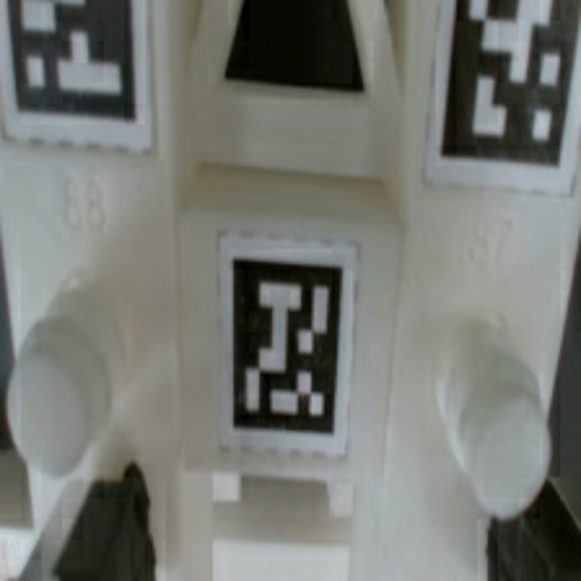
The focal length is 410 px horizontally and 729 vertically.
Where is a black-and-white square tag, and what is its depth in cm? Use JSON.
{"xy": [286, 304], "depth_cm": 7.6}
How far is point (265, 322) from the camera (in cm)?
7.7
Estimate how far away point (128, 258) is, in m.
0.07
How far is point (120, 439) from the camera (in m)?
0.07
